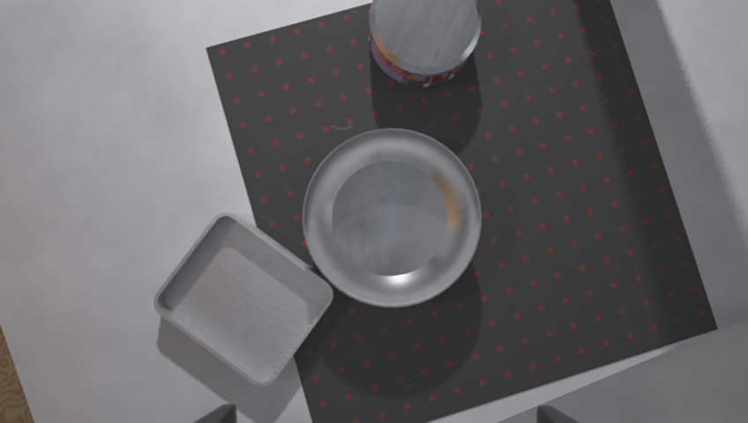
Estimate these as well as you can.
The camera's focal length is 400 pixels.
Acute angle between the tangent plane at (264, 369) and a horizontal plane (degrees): 0
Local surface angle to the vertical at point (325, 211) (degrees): 46
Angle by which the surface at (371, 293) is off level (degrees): 58
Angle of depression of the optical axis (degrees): 87
